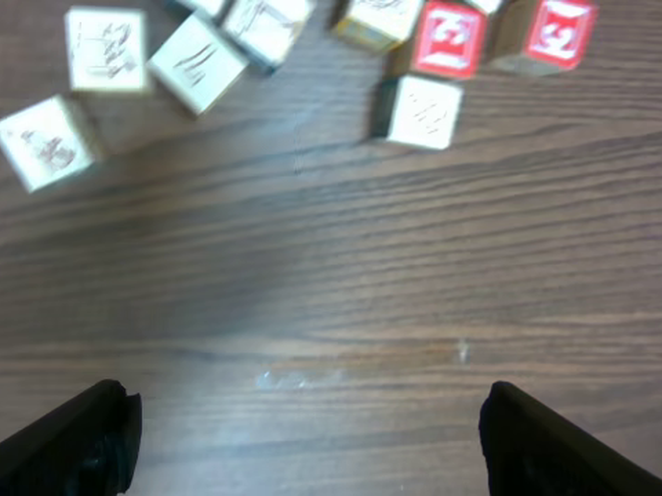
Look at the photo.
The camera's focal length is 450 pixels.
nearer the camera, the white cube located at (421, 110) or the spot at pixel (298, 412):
white cube located at (421, 110)
